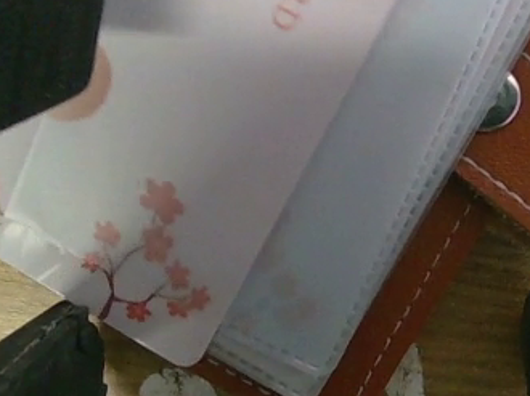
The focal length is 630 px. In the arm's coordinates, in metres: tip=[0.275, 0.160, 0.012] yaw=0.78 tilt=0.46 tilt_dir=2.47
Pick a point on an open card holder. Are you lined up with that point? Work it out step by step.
Open card holder: pixel (419, 316)
Where the gripper would land: (312, 335)
Error right in the picture: about 0.017 m
Error up in the picture: about 0.003 m
Picture right, in the arm's axes = (cos(yaw), sin(yaw)) = (cos(0.78), sin(0.78)) = (0.711, 0.703)
Picture up, in the arm's axes = (-sin(yaw), cos(yaw)) = (-0.703, 0.711)
Move = error right * picture right + error up * picture up = 0.017 * (0.711, 0.703) + 0.003 * (-0.703, 0.711) = (0.010, 0.014) m
Target = tip + move = (0.275, 0.160) + (0.010, 0.014) = (0.285, 0.174) m
Distance to move = sqrt(0.010^2 + 0.014^2) = 0.017 m
Lined up (within 0.02 m)? 0.017 < 0.02, so yes
